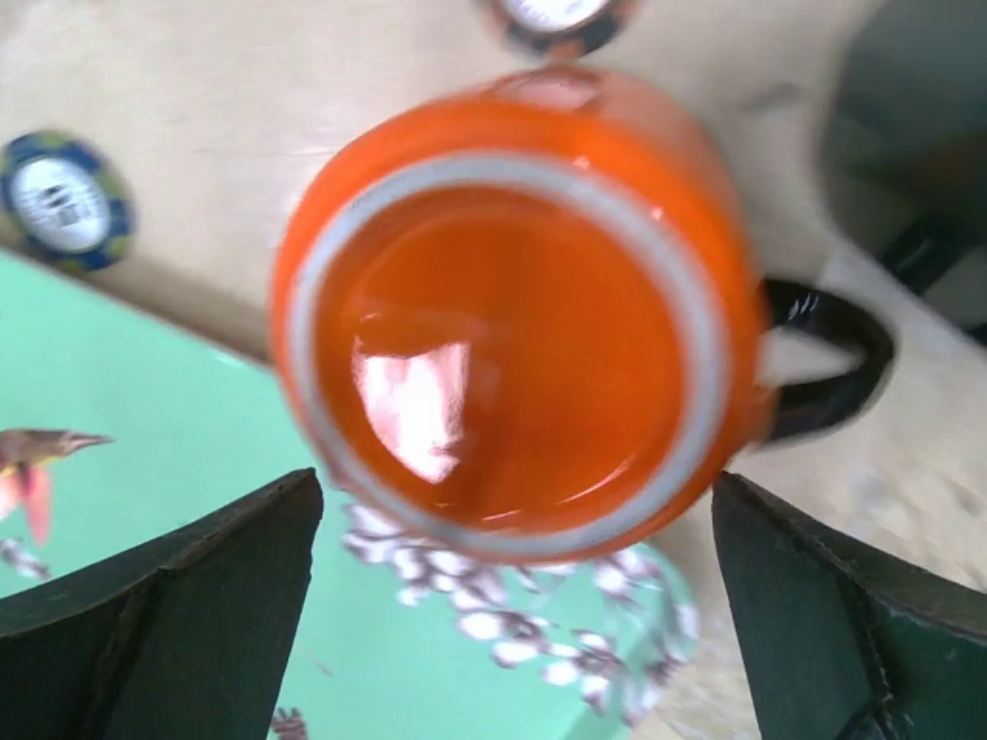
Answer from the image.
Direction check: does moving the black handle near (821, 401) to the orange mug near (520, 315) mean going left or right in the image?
left
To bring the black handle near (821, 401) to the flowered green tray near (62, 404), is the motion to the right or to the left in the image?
left
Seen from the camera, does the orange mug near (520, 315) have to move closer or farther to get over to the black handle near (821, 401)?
farther
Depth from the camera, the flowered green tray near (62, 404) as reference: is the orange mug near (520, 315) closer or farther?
closer
